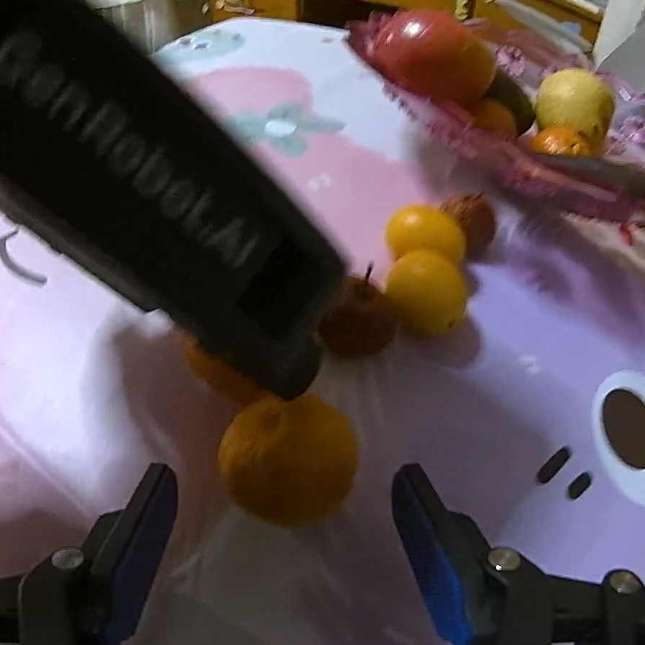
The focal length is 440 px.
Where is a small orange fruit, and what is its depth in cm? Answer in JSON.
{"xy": [288, 457], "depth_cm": 11.7}
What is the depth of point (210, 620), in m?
0.121
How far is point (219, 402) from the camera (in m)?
0.162
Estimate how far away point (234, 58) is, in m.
0.350
